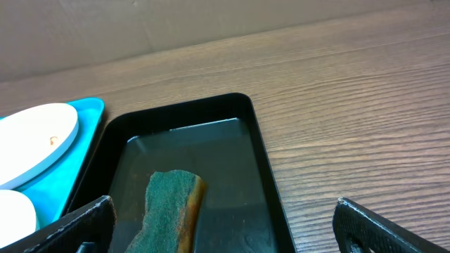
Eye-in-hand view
Is the round white plastic plate at (38, 130) within a radius of 65 centimeters around the gripper fingertips?

yep

